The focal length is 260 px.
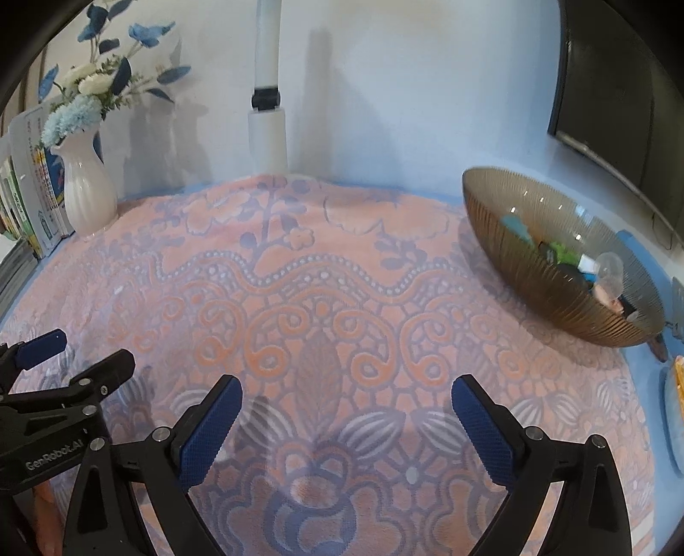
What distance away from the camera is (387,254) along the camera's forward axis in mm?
229

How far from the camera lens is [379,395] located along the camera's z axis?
137 millimetres

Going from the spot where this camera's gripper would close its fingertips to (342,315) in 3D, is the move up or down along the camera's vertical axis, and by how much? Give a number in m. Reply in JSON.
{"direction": "up", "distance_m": 0.028}

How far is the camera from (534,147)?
28.8 centimetres

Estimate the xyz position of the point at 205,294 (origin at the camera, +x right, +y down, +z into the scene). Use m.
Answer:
(-0.107, -0.007, 0.183)

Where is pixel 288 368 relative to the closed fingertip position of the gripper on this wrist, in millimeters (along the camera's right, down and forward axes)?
(-34, 1, 17)

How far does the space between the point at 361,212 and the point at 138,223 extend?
11.33 inches

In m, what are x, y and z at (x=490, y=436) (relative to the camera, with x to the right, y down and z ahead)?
(0.049, 0.045, 0.070)

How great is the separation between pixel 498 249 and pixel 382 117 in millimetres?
265

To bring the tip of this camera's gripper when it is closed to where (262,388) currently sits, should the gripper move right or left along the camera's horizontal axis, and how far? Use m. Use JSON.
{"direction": "left", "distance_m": 0.047}

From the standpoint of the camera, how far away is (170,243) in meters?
0.228

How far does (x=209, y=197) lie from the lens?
0.881 feet

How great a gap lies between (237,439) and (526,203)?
0.362 m

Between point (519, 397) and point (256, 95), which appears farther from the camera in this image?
point (256, 95)

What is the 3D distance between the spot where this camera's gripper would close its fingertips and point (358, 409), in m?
0.021

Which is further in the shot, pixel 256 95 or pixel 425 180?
pixel 425 180

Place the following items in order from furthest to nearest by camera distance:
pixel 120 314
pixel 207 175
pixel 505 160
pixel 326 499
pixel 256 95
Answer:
pixel 207 175 → pixel 505 160 → pixel 256 95 → pixel 120 314 → pixel 326 499

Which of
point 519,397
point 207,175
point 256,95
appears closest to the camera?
point 519,397

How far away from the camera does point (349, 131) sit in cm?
31.9

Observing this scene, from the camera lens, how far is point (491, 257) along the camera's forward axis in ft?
0.613

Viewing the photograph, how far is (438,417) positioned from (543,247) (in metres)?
0.229

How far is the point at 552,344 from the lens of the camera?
16.2 centimetres

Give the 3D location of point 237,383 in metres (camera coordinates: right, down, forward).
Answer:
(-0.047, 0.035, 0.104)

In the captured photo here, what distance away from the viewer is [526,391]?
135mm

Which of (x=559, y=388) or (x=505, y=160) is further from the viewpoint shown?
(x=505, y=160)

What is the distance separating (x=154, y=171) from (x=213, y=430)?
0.503 m

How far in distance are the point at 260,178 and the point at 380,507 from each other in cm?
33.5
